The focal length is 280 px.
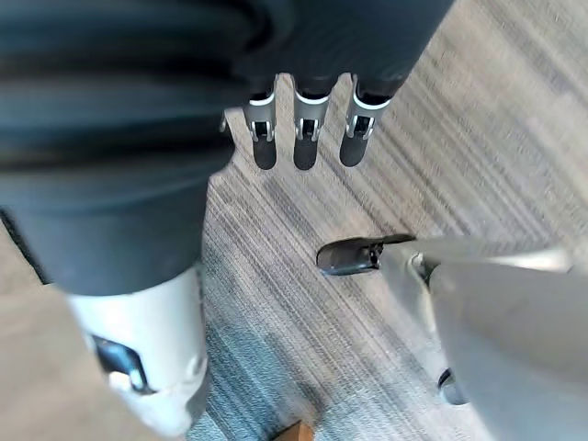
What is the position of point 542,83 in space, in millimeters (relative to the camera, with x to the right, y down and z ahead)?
(496, -287, 527)

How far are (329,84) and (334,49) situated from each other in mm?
57

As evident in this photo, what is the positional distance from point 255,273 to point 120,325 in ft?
1.611

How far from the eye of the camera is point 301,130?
16.0 cm

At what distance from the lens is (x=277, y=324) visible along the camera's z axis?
1.883ft

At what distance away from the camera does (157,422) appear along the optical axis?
0.115m

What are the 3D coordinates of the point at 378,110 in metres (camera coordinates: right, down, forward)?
(0.043, -0.057, 0.130)

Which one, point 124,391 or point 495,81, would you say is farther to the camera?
point 495,81

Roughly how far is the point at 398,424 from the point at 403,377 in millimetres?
97

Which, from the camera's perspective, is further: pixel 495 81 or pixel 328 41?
pixel 495 81

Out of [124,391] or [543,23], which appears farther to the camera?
[543,23]

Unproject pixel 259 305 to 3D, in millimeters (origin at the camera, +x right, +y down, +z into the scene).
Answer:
(-56, 155, 578)

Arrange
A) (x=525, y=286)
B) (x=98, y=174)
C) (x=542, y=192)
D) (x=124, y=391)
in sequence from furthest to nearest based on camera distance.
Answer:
(x=542, y=192) > (x=525, y=286) > (x=124, y=391) > (x=98, y=174)

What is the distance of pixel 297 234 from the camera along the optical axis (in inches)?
22.46

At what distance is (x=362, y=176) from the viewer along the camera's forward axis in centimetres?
56.1

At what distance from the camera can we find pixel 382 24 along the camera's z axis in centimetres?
6.2

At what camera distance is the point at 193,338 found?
0.120 meters

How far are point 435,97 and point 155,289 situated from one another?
64.0 centimetres

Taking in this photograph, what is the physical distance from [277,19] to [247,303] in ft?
1.857

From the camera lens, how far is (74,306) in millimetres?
86

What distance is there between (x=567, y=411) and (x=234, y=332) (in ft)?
1.743

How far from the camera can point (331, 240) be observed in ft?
1.855

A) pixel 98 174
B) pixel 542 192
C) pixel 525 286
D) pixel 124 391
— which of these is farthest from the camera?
pixel 542 192
